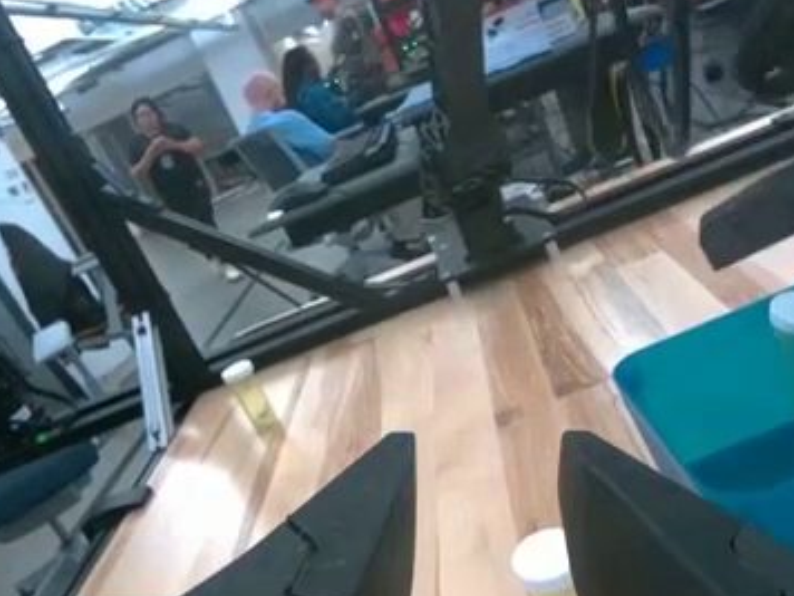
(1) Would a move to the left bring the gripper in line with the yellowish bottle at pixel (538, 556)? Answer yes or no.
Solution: No.
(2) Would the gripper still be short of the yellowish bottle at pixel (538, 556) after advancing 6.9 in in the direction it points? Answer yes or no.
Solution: No.
